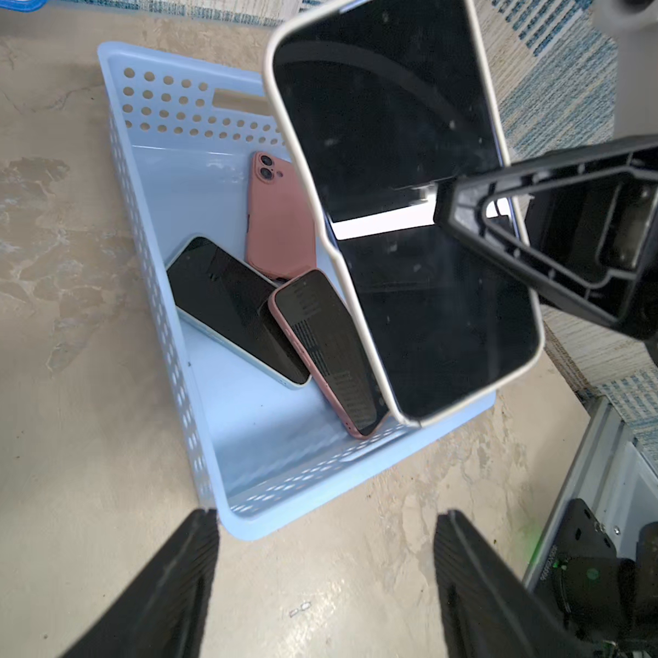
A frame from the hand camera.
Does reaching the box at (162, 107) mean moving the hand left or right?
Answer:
Left
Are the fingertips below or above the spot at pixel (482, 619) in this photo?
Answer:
Above
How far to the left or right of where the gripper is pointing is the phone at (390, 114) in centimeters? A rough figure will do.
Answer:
2 cm right
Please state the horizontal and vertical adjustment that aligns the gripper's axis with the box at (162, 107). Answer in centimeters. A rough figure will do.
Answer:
14 cm left and 10 cm up
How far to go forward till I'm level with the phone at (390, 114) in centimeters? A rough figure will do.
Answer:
Approximately 7 cm
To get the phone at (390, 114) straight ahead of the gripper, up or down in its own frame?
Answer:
Up
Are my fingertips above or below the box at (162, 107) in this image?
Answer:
Below
